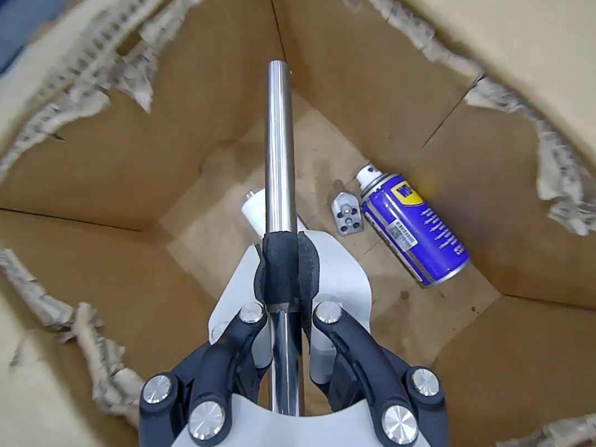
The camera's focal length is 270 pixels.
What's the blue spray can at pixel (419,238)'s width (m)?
0.045 meters.
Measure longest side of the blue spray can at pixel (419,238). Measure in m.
0.116 meters.
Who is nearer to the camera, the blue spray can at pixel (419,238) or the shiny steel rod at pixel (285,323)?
The shiny steel rod.
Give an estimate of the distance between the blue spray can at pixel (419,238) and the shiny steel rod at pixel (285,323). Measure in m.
0.139 meters.
